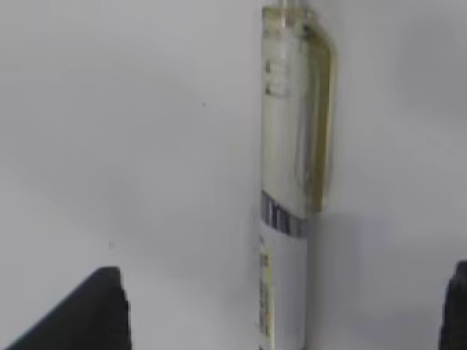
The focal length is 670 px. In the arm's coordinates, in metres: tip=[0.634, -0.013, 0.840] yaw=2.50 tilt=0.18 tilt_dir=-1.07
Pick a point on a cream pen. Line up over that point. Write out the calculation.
Cream pen: pixel (289, 250)
Going straight down, the gripper lands at: (305, 191)
Error right in the image ≈ -0.003 m
Error up in the image ≈ -0.015 m
Image right, in the arm's axes = (cos(yaw), sin(yaw)) = (cos(2.50), sin(2.50)) = (-0.801, 0.598)
Image up, in the arm's axes = (-sin(yaw), cos(yaw)) = (-0.598, -0.801)
Move = error right × image right + error up × image up = -0.003 × (-0.801, 0.598) + (-0.015) × (-0.598, -0.801) = (0.011, 0.010) m
Target = tip + move = (0.634, -0.013) + (0.011, 0.010) = (0.645, -0.003) m
Length of the move = √(0.011² + 0.010²) = 0.015 m
Lined up already (within 0.02 m)? 0.015 < 0.02, so yes
